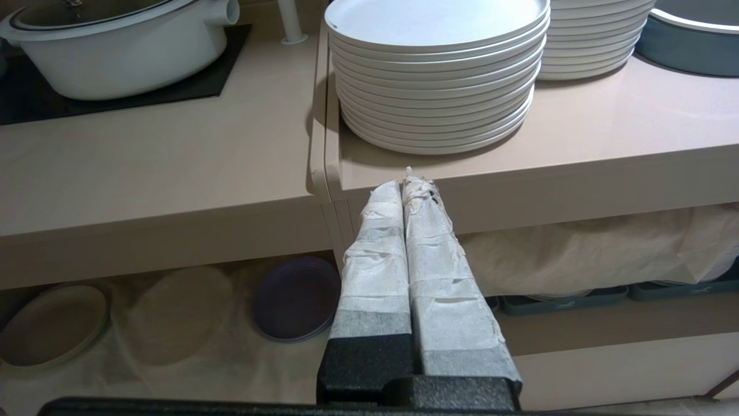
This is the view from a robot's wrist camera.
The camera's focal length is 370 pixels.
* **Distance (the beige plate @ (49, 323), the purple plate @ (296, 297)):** 55.5 centimeters
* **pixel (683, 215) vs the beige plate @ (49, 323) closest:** pixel (683, 215)
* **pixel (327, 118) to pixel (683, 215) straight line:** 61.0 centimeters
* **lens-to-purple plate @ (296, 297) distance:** 77.4 centimeters
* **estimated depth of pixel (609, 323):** 73.8 centimeters
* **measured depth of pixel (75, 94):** 60.0 centimeters
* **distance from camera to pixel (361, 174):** 40.1 centimeters
